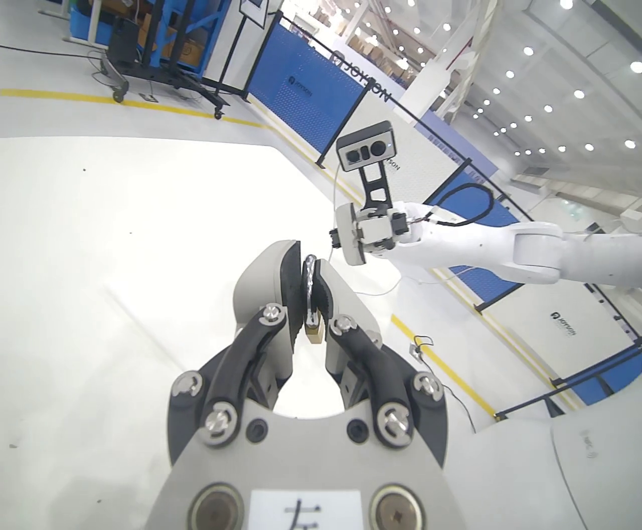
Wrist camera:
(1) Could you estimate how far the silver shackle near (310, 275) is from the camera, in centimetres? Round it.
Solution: about 12 cm
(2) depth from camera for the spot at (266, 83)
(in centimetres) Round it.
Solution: about 310 cm
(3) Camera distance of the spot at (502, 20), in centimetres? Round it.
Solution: about 342 cm
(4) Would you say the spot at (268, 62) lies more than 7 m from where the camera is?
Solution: nope
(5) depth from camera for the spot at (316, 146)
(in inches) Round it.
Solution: about 128 in
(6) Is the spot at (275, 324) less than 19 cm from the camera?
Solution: yep
